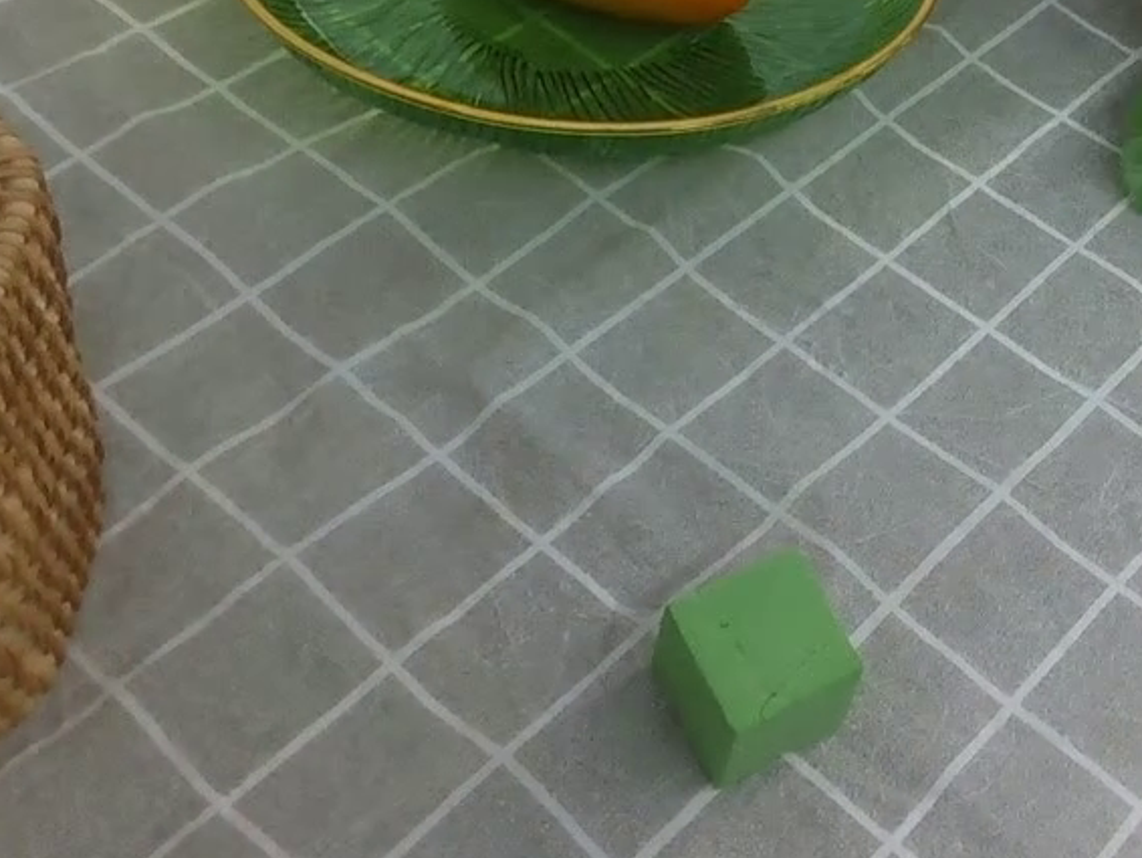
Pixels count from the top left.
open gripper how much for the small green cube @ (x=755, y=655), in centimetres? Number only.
4.6
